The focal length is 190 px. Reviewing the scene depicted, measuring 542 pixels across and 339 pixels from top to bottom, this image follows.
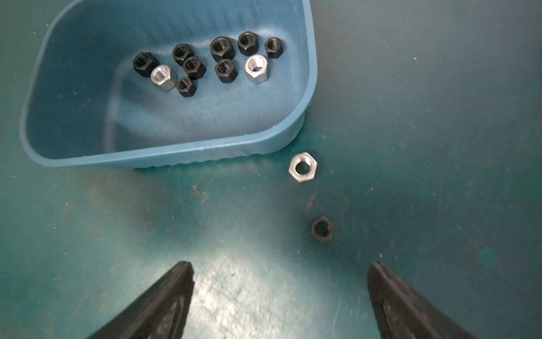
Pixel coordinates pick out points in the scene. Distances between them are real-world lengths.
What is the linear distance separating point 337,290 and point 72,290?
253 mm

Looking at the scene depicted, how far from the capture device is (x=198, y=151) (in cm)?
13.7

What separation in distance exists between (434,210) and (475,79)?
133 millimetres

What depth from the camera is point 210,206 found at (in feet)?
0.619

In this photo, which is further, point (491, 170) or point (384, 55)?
point (384, 55)

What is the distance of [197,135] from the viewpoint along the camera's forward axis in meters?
0.208

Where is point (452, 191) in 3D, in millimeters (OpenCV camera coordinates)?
(154, 21, 165)

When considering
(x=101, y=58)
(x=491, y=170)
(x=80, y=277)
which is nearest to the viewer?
(x=491, y=170)

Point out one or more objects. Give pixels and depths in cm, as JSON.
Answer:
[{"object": "tiny black hexagonal metal nut", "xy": [322, 229], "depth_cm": 17.0}]

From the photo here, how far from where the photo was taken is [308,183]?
0.598 ft

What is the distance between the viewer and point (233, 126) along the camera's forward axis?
0.206 meters

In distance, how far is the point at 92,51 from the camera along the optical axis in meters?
0.209

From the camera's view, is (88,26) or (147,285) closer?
(147,285)

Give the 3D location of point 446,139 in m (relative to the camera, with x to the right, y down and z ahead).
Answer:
(0.159, -0.023, 0.176)

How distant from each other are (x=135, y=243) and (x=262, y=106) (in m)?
0.184

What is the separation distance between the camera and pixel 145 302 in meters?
0.066

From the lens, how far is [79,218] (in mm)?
203

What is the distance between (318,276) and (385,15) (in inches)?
10.68
